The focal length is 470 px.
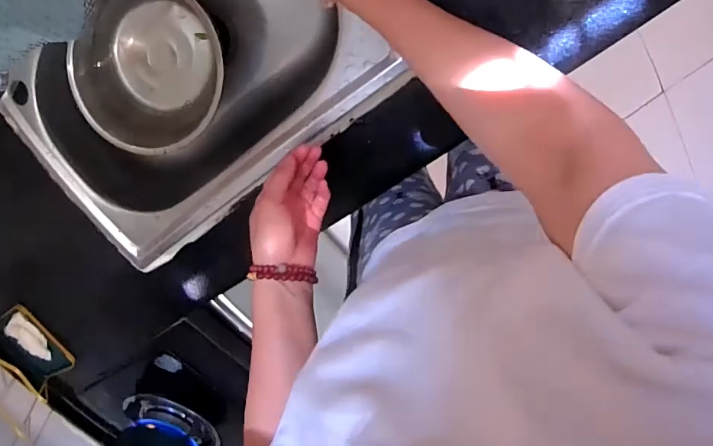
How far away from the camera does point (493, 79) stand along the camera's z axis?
0.298 metres

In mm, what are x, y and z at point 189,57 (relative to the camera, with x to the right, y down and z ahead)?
(-247, -231, 620)

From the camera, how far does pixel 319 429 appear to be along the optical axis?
283 millimetres

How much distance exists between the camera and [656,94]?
3.856 ft

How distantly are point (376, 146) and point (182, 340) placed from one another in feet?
1.697

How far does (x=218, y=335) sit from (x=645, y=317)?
0.710 meters

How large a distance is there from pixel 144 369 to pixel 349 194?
2.089 feet

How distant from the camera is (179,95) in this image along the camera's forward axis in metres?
0.629

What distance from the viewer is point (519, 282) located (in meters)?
0.271

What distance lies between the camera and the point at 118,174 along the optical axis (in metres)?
0.722

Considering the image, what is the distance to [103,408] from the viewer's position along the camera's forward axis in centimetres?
96.7

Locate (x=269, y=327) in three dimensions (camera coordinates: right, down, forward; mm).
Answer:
(-84, 101, 436)

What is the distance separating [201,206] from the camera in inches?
23.80

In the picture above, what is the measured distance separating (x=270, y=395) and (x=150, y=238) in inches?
13.20

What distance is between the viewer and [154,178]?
714 mm

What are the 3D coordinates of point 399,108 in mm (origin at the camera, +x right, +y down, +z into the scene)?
(49, -132, 529)
